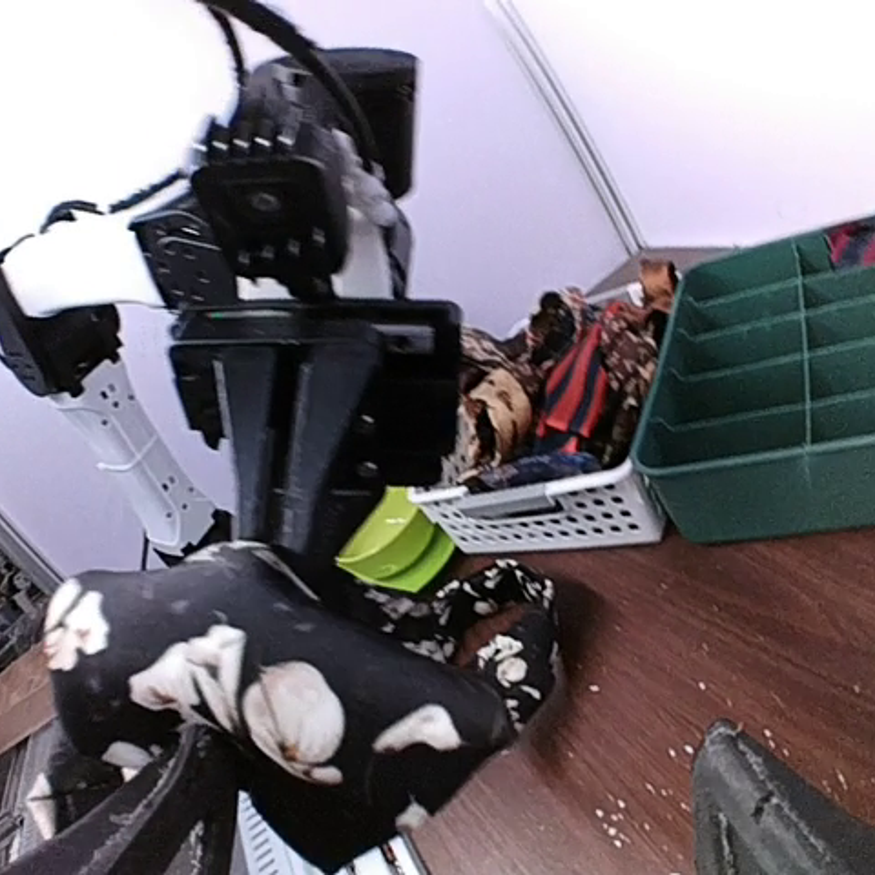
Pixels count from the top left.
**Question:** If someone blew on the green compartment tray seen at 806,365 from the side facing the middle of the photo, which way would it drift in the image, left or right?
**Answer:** right

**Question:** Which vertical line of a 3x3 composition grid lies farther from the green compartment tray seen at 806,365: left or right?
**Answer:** left

